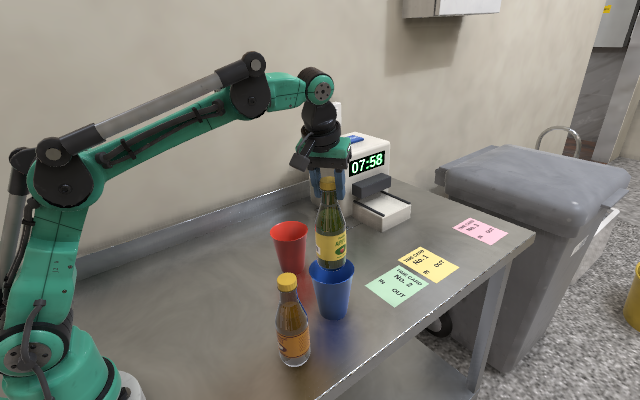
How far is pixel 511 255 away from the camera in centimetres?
83.3

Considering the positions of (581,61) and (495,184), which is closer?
(495,184)

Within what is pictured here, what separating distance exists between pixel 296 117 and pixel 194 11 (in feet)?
1.254

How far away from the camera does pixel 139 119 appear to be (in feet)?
1.043

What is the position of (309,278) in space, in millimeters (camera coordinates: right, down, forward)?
(-24, 178, 772)

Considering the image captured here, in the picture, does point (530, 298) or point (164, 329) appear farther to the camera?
point (530, 298)

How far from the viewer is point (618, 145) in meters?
3.492

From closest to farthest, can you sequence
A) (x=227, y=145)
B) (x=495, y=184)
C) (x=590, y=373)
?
1. (x=227, y=145)
2. (x=495, y=184)
3. (x=590, y=373)

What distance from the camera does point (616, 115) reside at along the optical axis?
10.918 ft

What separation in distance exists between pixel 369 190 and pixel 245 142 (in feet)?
1.230

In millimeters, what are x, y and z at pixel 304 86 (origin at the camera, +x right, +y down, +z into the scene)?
(-19, -141, 423)

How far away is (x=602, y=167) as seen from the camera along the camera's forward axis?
1233 millimetres

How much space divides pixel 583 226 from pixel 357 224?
0.712 m

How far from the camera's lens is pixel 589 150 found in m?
3.849

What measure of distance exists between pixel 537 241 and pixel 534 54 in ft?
3.914

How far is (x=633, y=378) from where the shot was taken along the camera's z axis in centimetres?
144.0

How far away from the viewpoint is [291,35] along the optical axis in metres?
0.938

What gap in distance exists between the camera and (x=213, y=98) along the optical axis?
374 millimetres

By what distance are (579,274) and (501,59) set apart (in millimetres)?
1302

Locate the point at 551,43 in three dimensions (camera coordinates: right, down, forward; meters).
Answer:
(1.270, -0.859, 1.868)

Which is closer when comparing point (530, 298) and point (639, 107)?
point (530, 298)

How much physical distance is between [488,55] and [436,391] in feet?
4.650

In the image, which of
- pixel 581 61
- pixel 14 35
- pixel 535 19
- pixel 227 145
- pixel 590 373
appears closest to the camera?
pixel 14 35
